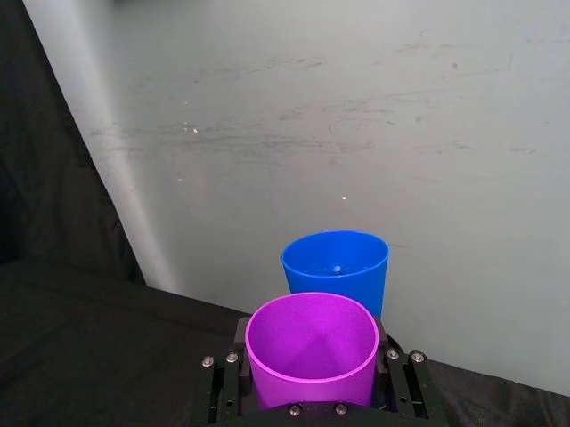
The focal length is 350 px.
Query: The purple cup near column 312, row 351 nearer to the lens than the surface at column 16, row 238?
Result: Yes.
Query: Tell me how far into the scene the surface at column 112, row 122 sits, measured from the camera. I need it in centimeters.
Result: 84.1 cm.
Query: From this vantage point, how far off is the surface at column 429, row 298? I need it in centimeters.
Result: Maybe 63.9 cm.
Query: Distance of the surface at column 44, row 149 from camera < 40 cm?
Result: No.
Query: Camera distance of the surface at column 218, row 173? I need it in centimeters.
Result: Roughly 75.3 cm from the viewpoint.
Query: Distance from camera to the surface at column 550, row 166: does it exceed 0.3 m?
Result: Yes.
